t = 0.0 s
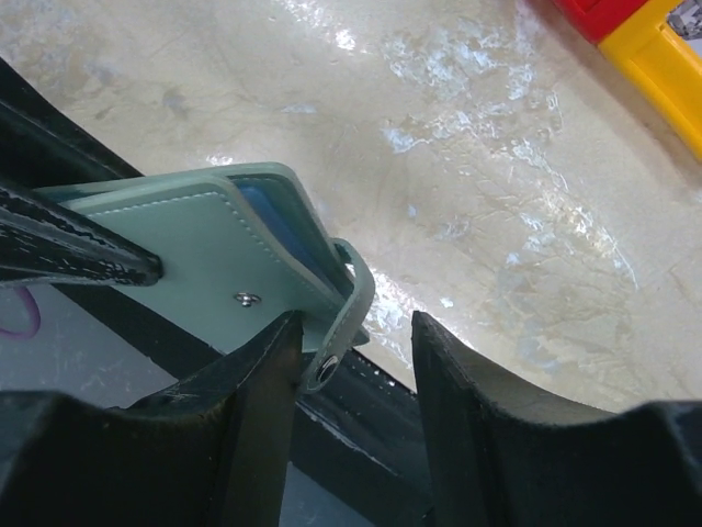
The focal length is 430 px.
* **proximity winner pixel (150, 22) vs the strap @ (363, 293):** the strap @ (363, 293)
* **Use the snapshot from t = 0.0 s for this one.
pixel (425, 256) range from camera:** 12 in
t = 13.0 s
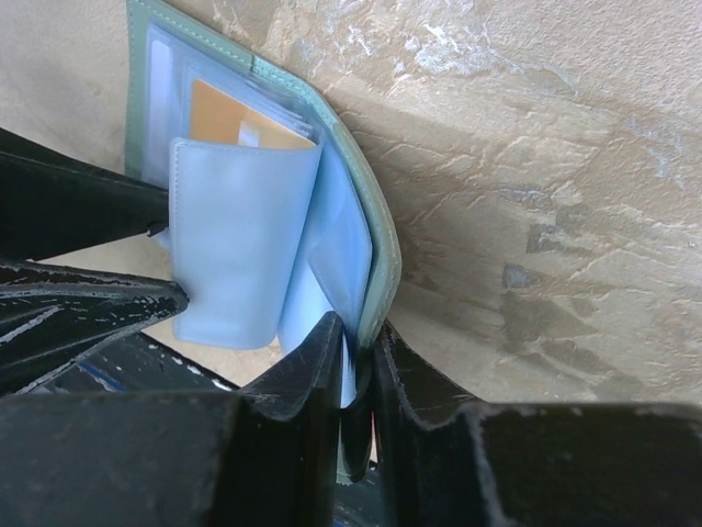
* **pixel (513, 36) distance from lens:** 4 in
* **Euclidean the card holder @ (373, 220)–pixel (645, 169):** 3 in
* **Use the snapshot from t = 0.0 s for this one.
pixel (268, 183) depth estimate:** 4 in
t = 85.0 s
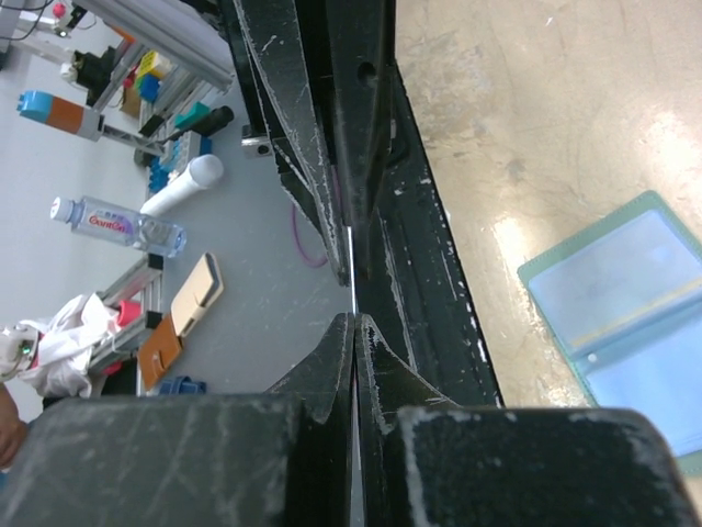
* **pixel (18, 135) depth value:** 82 in
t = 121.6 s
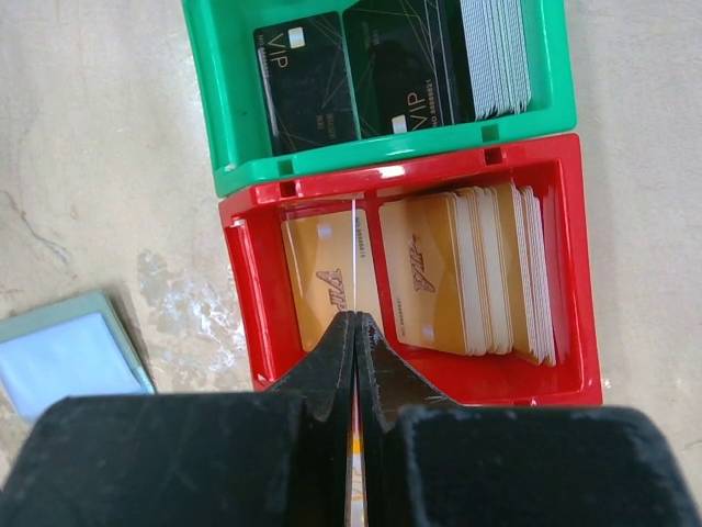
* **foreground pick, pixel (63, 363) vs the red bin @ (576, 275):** the red bin @ (576, 275)
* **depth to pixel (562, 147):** 7 in
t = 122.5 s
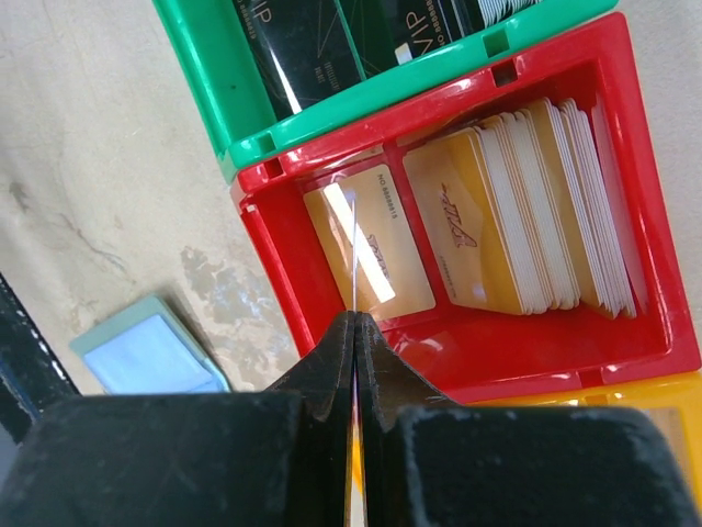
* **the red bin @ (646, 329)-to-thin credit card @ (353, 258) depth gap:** 4 in
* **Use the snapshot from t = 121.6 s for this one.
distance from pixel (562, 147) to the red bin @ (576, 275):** 2 in
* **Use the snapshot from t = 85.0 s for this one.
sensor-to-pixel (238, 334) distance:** 21 in
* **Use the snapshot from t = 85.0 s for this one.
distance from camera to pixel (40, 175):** 83 in
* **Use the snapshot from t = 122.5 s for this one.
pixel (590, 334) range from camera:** 7 in
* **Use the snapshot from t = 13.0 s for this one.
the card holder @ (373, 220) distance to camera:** 5 in
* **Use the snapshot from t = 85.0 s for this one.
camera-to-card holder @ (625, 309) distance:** 11 in
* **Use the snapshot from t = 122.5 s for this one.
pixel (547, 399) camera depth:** 6 in
